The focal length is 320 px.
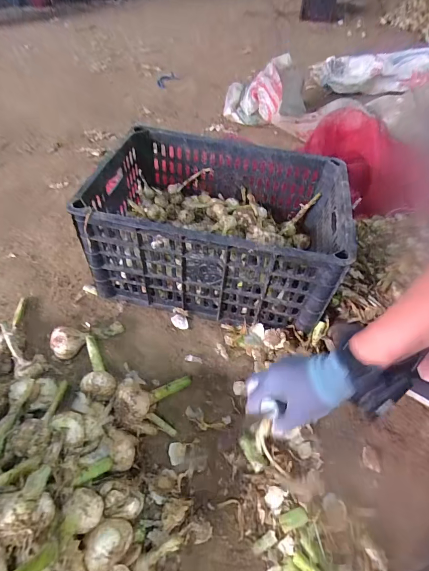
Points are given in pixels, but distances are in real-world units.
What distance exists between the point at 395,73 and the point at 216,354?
201.5 cm

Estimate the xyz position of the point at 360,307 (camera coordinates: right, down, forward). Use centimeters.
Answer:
(27.3, 4.1, 59.3)

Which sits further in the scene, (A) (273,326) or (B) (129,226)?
(A) (273,326)

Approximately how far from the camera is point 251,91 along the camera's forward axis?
4.129ft

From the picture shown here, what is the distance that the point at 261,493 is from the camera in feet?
1.456

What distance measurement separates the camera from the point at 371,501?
17.47 inches

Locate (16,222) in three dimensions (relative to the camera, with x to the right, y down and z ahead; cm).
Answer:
(-50.1, -16.0, 80.3)

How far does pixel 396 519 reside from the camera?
430 mm

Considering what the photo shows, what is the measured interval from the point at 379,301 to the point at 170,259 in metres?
0.404

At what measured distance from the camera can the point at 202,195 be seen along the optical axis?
0.724 meters

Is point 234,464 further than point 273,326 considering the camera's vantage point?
No

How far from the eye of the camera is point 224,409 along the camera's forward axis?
522 mm

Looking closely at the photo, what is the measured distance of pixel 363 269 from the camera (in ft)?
2.227

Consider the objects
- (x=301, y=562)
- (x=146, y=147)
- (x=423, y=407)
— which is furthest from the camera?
(x=146, y=147)

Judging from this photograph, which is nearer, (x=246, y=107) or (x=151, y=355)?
(x=151, y=355)

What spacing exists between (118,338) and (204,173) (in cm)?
39.2

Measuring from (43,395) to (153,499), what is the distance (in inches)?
8.60

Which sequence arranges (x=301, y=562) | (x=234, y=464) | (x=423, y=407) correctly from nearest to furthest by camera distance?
(x=301, y=562) → (x=234, y=464) → (x=423, y=407)

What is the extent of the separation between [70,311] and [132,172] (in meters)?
0.312

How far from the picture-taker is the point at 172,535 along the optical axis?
39.9 cm

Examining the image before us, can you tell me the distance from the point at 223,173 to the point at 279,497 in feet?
1.964

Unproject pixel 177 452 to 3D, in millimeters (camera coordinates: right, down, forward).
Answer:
(-56, 253, 480)

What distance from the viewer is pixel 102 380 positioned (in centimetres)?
49.4
